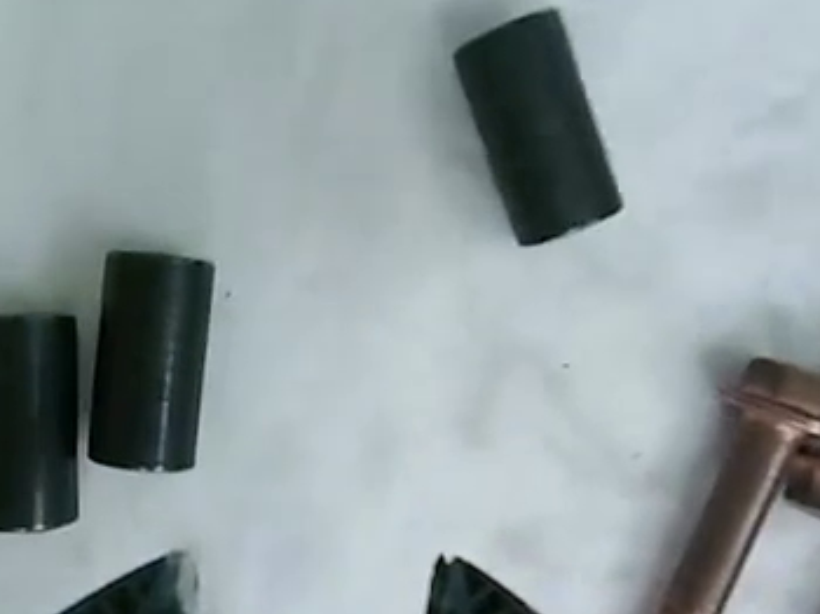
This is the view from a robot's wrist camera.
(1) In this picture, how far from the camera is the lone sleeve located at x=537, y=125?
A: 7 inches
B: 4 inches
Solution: A
